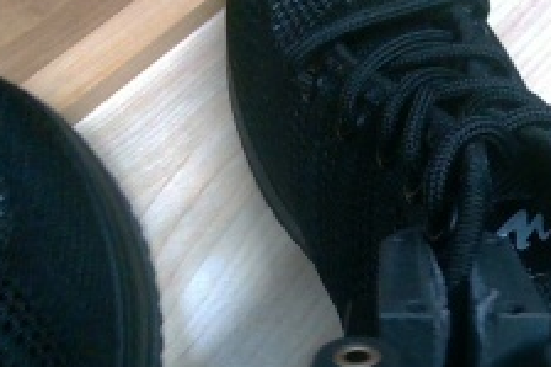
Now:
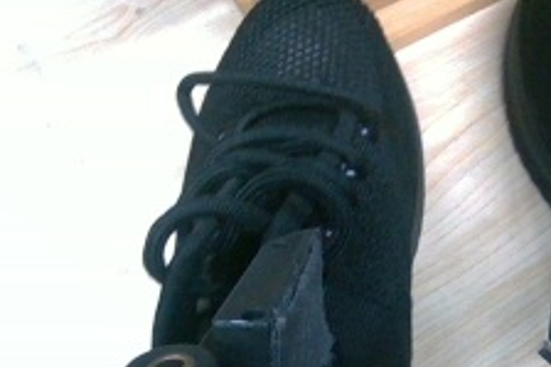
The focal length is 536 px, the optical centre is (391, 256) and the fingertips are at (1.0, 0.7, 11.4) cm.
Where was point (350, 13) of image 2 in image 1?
out of view
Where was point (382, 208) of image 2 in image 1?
out of view
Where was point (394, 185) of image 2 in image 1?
[37, 356]
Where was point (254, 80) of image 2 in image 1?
out of view
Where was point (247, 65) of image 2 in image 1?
out of view
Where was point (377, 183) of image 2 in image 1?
out of view
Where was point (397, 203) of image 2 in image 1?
out of view
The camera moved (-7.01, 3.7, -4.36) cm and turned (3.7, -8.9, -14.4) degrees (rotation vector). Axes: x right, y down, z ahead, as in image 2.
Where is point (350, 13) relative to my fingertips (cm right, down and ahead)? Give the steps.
In image 1: out of view, so can't triangulate
Estimated depth: about 21.5 cm
Right of the camera = (x - centre x) * depth / focal length = (350 - 391) * 21.5 / 536 = -1.6 cm
Down from the camera = (y - centre y) * depth / focal length = (13 - 256) * 21.5 / 536 = -9.7 cm
Offset = (right, down, depth) - fingertips = (-1.6, -9.7, 21.5) - (1.0, 0.7, 11.4) = (-2.6, -10.4, 10.1) cm
Between the fingers? no
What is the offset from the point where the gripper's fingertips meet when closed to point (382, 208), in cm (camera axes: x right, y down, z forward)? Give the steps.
In image 1: out of view, so can't triangulate
Estimated depth: about 17.3 cm
Right of the camera = (x - centre x) * depth / focal length = (382 - 391) * 17.3 / 536 = -0.3 cm
Down from the camera = (y - centre y) * depth / focal length = (208 - 256) * 17.3 / 536 = -1.5 cm
Offset = (right, down, depth) - fingertips = (-0.3, -1.5, 17.3) - (1.0, 0.7, 11.4) = (-1.3, -2.2, 5.9) cm
Between the fingers? no
